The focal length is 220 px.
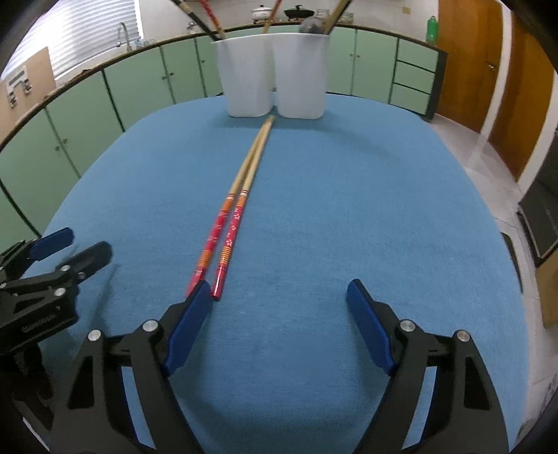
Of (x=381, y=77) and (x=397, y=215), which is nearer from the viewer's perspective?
(x=397, y=215)

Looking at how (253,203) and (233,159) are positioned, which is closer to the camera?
(253,203)

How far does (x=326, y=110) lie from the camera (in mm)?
283

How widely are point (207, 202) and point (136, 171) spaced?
132 mm

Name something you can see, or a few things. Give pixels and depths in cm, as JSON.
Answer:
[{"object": "white two-cup holder", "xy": [272, 70], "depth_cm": 22.1}]

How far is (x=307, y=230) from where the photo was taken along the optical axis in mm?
147

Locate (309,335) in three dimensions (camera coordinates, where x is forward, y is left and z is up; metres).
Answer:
(0.104, -0.016, -0.057)

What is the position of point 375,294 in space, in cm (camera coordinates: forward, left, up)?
(11.6, -5.7, -4.0)

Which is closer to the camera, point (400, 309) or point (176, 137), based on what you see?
point (400, 309)

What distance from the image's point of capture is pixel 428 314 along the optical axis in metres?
0.10

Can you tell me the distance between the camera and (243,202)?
6.37 inches

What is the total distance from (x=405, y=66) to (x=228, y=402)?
7.016ft

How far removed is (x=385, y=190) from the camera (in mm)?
171

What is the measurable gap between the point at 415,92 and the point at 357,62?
58.7 centimetres

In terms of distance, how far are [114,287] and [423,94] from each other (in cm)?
221.6

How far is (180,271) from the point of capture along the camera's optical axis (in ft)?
0.43

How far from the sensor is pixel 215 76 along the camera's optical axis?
1.66 m

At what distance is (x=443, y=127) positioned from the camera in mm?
1469
